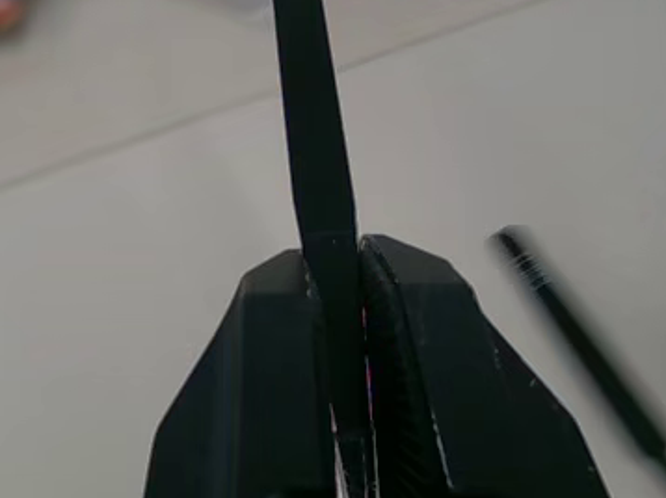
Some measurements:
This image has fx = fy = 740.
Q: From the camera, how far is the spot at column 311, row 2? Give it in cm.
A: 10.8 cm
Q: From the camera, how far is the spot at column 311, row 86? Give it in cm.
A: 10.3 cm
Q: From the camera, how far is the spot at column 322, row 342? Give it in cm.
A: 7.2 cm
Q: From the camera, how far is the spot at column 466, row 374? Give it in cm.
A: 6.8 cm
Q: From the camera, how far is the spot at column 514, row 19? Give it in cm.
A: 26.7 cm
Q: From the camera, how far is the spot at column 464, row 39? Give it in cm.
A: 26.2 cm
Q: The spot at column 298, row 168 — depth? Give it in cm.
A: 9.7 cm
